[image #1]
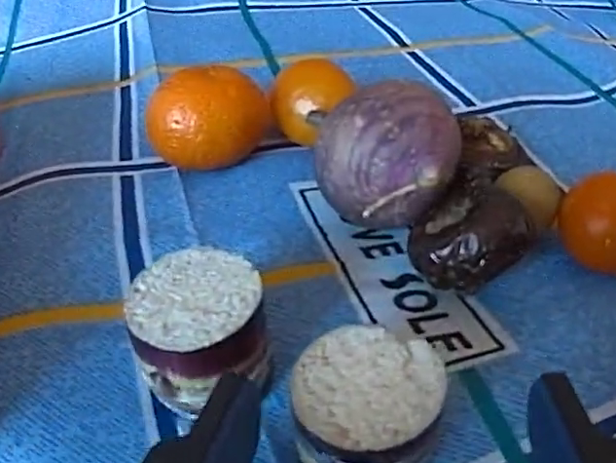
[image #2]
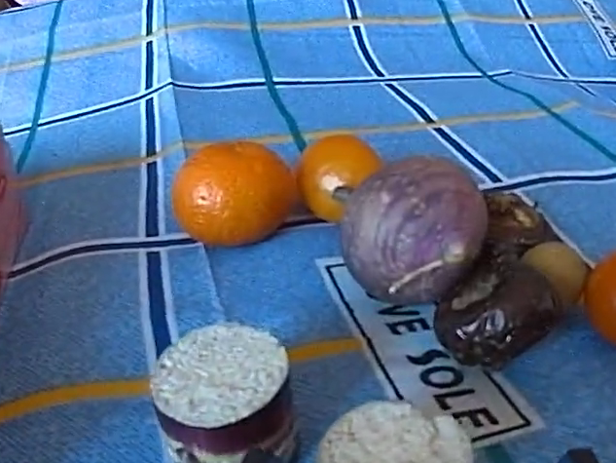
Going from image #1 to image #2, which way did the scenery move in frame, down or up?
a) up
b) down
b

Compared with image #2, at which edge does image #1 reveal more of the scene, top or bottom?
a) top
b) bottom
b

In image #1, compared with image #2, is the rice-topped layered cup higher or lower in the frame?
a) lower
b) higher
b

